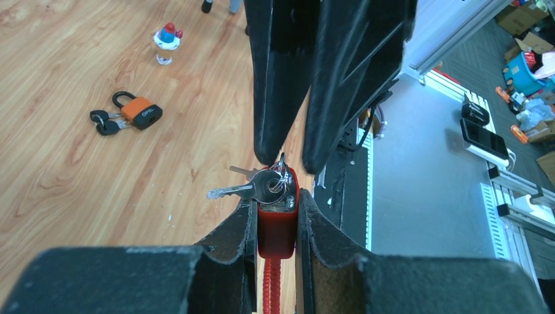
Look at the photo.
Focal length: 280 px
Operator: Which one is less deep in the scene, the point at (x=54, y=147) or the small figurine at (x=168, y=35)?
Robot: the point at (x=54, y=147)
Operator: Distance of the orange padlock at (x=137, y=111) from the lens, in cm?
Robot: approx. 43.0 cm
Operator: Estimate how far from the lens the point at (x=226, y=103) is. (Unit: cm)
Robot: approx. 52.7 cm
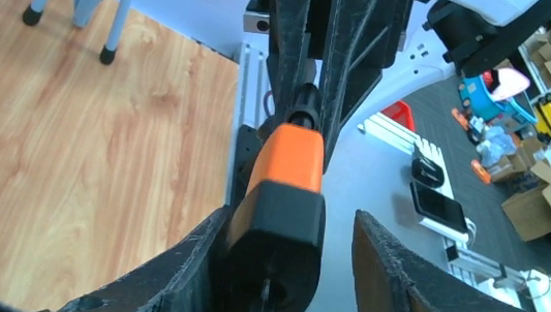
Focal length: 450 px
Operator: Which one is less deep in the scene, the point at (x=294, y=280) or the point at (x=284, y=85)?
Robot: the point at (x=294, y=280)
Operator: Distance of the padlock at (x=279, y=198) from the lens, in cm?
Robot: approx. 11.0 cm
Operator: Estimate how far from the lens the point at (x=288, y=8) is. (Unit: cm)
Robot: approx. 15.9 cm
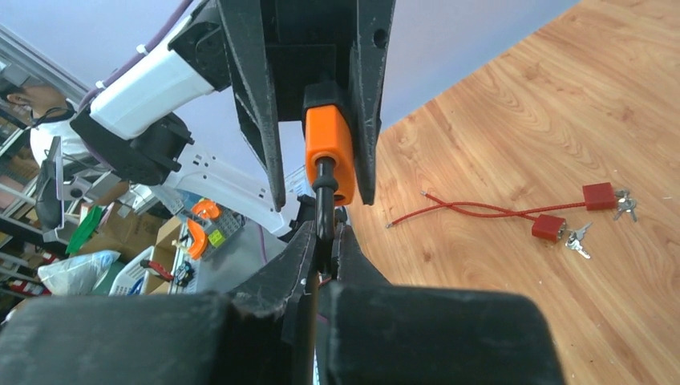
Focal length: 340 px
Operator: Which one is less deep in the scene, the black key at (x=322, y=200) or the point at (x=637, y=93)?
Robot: the black key at (x=322, y=200)
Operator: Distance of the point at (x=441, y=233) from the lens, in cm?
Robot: approx. 56.0 cm
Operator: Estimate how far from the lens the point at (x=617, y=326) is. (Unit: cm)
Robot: approx. 37.0 cm
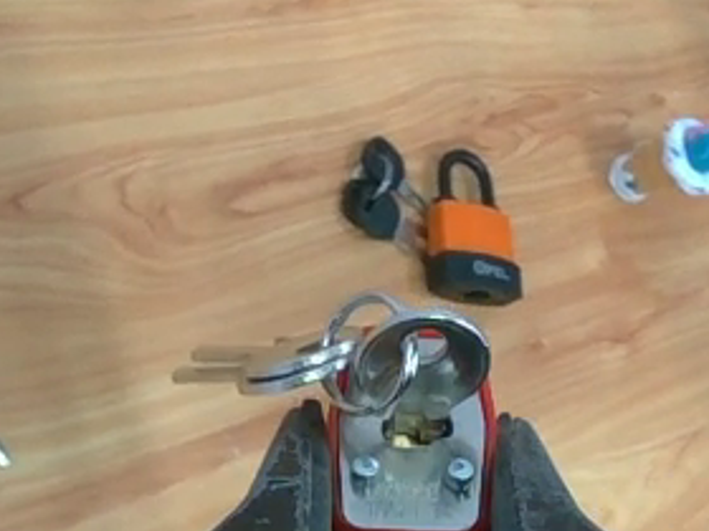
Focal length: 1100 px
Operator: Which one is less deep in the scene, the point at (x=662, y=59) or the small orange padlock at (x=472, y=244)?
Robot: the small orange padlock at (x=472, y=244)
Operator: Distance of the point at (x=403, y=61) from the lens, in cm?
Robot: approx. 52.5 cm
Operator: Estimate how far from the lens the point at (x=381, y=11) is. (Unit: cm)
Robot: approx. 52.4 cm
